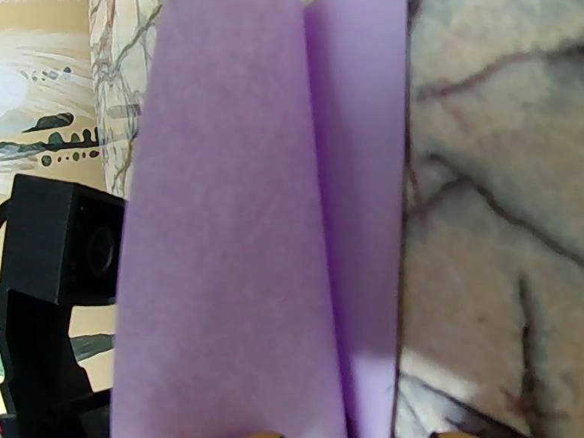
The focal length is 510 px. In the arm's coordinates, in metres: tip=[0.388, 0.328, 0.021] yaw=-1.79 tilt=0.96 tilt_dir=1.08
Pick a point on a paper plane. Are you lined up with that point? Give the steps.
Paper plane: pixel (226, 189)
Going straight down, the gripper lands at: (436, 384)
Error right in the image ≈ -0.025 m
Error up in the image ≈ 0.043 m
Image right, in the arm's axes = (cos(yaw), sin(yaw)) = (cos(-1.79), sin(-1.79)) = (-0.217, -0.976)
Image up, in the arm's axes = (-sin(yaw), cos(yaw)) = (0.976, -0.217)
Move = error right * image right + error up * image up = -0.025 * (-0.217, -0.976) + 0.043 * (0.976, -0.217) = (0.047, 0.015) m
New position = tip + move = (0.388, 0.328) + (0.047, 0.015) = (0.435, 0.343) m
Distance to move = sqrt(0.047^2 + 0.015^2) = 0.049 m
Lined up (within 0.02 m)? 0.049 >= 0.02, so no
